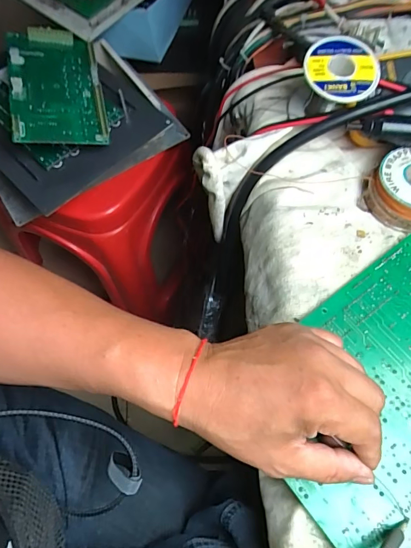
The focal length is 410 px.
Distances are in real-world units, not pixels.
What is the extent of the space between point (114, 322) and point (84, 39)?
0.520m

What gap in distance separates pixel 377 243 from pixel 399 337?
0.285 feet

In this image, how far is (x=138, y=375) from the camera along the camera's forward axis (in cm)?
25.3

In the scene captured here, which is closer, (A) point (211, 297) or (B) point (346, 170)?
(B) point (346, 170)

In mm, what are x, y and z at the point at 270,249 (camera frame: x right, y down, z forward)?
(59, -22, 376)

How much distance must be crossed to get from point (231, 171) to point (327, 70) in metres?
0.120

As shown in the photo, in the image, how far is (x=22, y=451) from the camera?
363 millimetres

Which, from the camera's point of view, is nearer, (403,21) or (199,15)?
(403,21)

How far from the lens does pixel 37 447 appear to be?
37.2 cm

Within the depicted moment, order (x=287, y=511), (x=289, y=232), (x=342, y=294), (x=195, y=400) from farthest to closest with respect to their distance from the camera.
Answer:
(x=289, y=232) > (x=342, y=294) > (x=287, y=511) > (x=195, y=400)

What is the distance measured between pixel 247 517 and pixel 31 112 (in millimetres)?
517

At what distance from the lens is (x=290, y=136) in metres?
0.395

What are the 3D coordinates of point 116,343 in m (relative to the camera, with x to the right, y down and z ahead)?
(-0.056, 0.044, 0.260)

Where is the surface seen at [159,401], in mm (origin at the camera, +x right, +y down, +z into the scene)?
(-28, 77, 251)

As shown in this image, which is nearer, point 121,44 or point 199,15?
point 121,44

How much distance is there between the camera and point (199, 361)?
25.6 cm

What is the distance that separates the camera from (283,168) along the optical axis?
39.4 centimetres

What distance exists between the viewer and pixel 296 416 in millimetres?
223

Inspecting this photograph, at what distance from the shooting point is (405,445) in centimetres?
28.1

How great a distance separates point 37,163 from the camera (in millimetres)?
559

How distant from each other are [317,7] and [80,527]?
583 mm

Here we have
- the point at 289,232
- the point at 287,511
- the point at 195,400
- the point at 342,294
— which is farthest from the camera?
the point at 289,232
